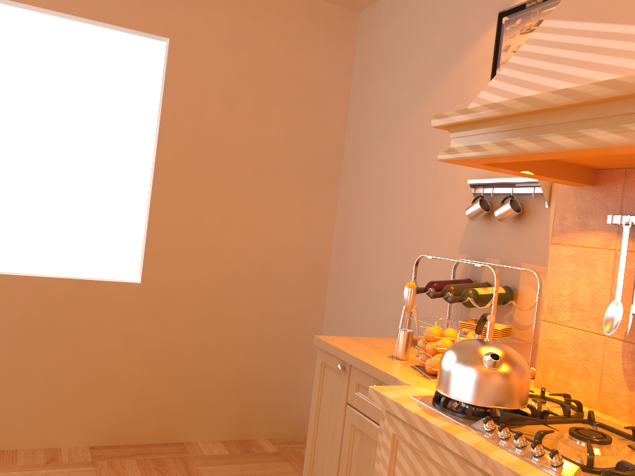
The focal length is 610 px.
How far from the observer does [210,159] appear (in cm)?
349

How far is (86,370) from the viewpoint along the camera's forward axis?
330cm

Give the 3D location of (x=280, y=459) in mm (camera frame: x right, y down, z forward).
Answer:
(-208, 1242, 3441)

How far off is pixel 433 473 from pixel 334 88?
274 cm

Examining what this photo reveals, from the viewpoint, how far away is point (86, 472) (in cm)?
300

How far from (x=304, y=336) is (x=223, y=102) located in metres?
1.49

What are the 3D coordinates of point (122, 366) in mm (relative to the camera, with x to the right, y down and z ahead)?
(-1070, 702, 3370)

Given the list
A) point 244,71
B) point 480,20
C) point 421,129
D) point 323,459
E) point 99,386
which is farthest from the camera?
point 244,71

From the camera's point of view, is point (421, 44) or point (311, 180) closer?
point (421, 44)

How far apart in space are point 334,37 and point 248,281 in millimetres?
1591

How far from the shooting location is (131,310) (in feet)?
11.1

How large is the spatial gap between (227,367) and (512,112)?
2.62 metres

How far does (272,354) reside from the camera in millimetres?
3730

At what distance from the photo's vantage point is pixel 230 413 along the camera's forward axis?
3.64m

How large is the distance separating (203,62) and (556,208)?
2.22 meters

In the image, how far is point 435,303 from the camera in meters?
2.81

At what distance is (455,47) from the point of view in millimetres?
2858

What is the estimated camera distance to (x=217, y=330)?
3577 mm

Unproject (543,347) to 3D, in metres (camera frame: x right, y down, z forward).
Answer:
(0.74, 0.36, 2.00)

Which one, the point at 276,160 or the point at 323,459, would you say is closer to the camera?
the point at 323,459

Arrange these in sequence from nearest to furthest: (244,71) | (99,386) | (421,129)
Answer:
1. (421,129)
2. (99,386)
3. (244,71)

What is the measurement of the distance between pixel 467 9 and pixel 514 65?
1330mm

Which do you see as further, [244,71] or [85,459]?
[244,71]
